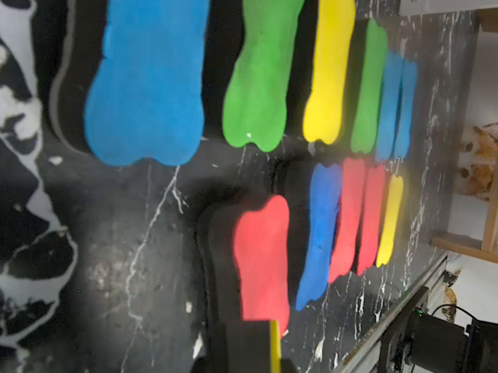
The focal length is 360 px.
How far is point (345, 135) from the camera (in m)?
0.202
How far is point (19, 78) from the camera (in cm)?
8.7
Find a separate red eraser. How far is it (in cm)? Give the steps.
Location: (341, 263)
Edges: (340, 275), (355, 158)
Span in pixels = √((355 - 340)² + (275 - 158)²) = 118 px
Real span ≈ 6.9 cm
Depth = focal length · real span / span in pixels = 360 · 6.9 / 118 = 21.1 cm
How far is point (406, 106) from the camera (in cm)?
27.9
